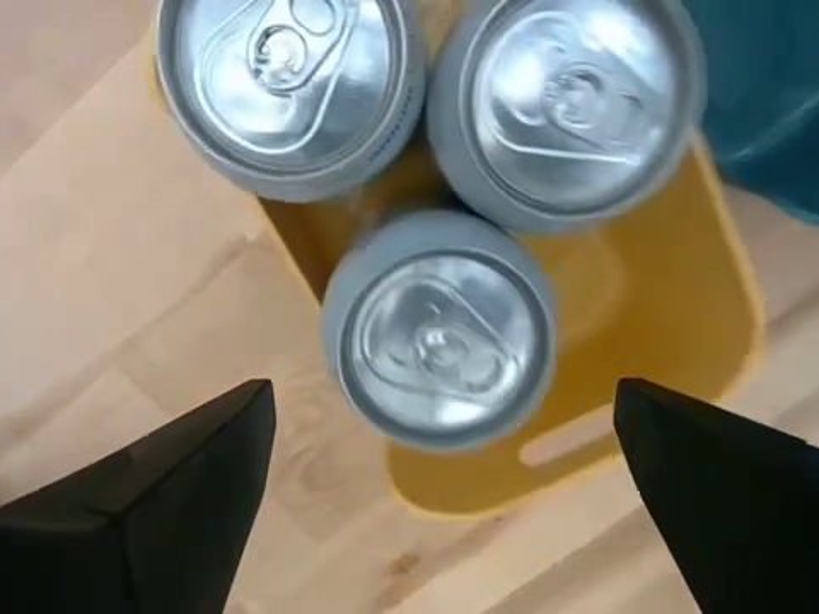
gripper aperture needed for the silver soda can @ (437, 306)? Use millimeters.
59 mm.

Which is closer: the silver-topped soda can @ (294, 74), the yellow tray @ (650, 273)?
The silver-topped soda can.

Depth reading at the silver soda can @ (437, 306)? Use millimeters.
137 mm.

